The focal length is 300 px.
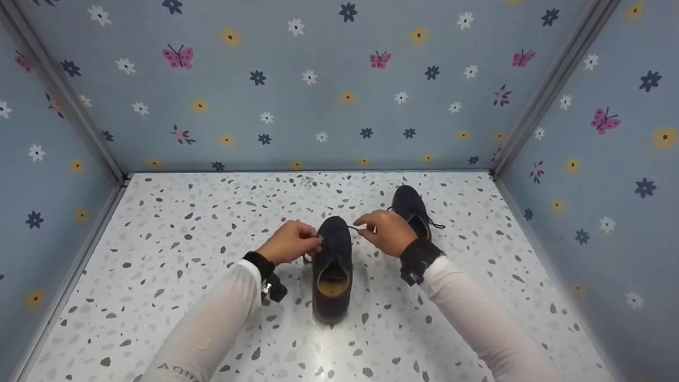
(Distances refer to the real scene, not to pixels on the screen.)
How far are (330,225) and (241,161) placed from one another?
14.24 inches

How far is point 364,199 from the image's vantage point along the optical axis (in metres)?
0.869

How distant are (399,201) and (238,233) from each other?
16.99 inches

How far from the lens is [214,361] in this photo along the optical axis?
42.2cm

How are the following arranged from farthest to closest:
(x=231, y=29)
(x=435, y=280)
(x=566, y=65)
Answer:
(x=566, y=65)
(x=231, y=29)
(x=435, y=280)

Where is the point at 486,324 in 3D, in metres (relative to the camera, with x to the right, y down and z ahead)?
(0.218, 0.198, 0.439)

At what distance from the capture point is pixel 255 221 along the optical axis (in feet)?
2.588

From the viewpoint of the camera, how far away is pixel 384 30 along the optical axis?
0.681 meters

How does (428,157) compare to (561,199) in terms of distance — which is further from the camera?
(428,157)

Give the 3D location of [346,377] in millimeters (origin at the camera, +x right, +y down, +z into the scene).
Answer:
(14, 351, 559)

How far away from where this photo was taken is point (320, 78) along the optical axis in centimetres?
74.6

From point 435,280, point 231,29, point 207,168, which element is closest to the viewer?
point 435,280

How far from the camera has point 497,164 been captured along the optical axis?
1006mm

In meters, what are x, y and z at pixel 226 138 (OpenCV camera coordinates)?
(-0.318, -0.147, 0.846)

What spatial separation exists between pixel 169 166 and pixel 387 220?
69.0 centimetres

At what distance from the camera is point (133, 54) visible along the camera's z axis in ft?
2.197

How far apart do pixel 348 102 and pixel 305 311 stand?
53.2 cm

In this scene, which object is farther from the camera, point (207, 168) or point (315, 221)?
point (207, 168)

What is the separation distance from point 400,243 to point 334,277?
177 millimetres

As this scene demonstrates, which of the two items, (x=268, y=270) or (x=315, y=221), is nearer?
(x=268, y=270)

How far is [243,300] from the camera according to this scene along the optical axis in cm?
47.8

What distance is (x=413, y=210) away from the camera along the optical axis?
0.736 m

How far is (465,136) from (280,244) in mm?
676
